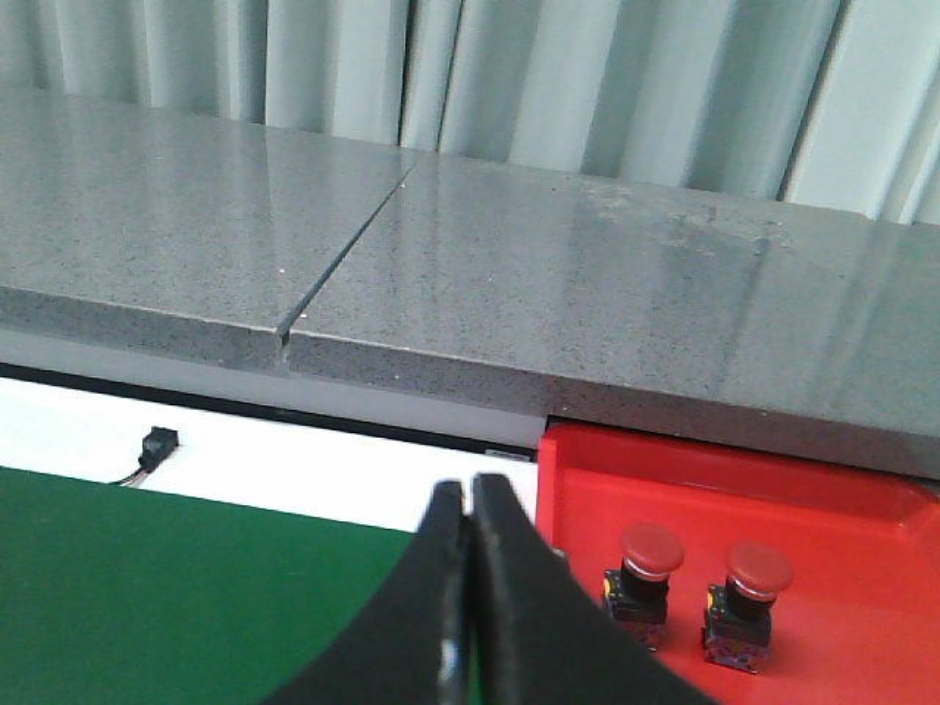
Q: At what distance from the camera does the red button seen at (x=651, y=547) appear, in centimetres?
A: About 44.3 centimetres.
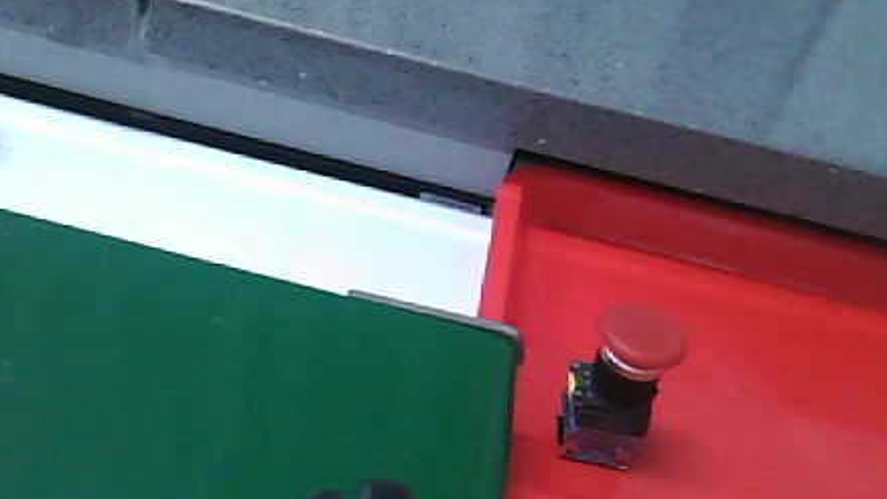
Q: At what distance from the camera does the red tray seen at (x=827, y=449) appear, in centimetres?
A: About 50.8 centimetres.
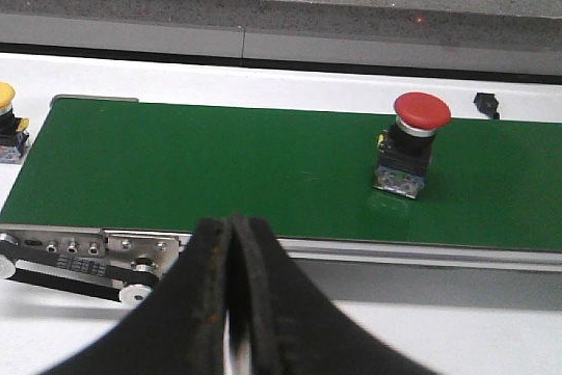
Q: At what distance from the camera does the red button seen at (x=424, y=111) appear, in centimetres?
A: About 36.1 centimetres.
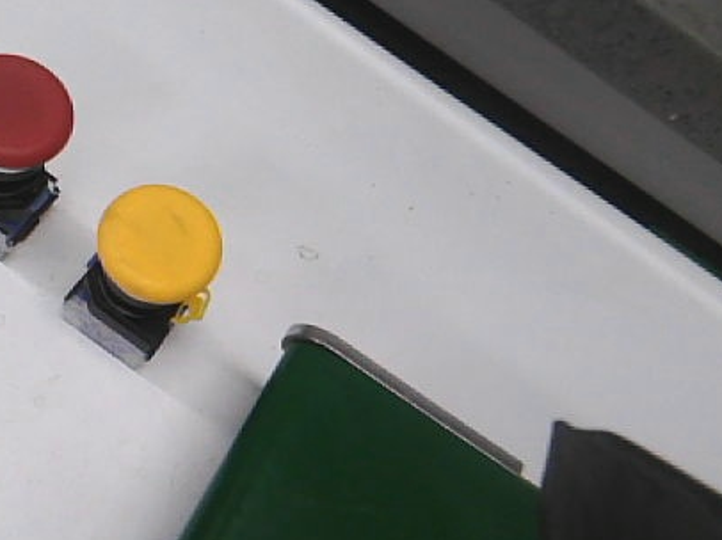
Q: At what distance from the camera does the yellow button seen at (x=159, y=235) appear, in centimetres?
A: About 26.1 centimetres.
